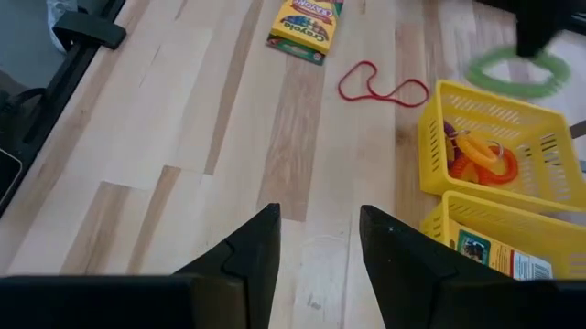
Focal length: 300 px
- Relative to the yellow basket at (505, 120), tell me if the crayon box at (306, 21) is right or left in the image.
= left
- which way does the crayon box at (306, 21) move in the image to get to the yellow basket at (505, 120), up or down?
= down
